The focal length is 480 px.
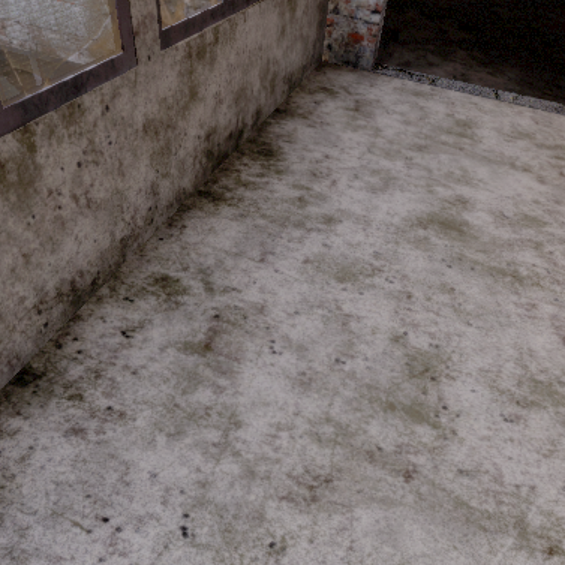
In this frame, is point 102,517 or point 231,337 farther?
point 231,337

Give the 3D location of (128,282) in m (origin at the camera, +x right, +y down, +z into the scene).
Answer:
(-0.73, 0.02, 2.38)

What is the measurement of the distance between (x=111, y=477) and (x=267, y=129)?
2.94 meters

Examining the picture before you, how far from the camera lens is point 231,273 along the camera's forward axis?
2.49 m

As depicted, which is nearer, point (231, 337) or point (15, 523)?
point (15, 523)

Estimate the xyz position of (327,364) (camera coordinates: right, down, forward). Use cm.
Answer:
(20, 37, 205)

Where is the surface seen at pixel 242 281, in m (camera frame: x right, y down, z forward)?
(-0.19, 0.01, 2.45)

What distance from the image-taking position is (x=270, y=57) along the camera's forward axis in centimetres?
380

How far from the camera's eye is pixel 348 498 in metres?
1.57

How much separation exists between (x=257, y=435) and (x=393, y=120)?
3.33 m

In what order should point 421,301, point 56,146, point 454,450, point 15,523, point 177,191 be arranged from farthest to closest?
point 177,191, point 421,301, point 56,146, point 454,450, point 15,523

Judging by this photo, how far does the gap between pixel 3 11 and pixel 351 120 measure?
15.2 feet

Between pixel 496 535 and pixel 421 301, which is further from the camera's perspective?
pixel 421 301

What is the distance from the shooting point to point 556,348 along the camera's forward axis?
222 centimetres

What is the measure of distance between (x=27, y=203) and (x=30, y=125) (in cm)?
26

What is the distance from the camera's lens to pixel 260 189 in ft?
10.4

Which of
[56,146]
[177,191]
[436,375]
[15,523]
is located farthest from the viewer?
[177,191]

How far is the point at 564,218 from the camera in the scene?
3.22m

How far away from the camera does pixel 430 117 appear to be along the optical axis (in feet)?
14.4

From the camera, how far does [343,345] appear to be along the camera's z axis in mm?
2146

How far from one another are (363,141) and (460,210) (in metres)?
1.07

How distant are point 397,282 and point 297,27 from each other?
2715mm

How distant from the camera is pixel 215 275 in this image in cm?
247
